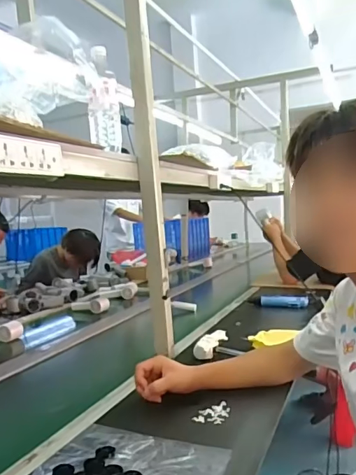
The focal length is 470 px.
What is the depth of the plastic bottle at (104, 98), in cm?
100.1
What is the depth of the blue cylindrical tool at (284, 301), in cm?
170.5
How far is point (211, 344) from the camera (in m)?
1.157
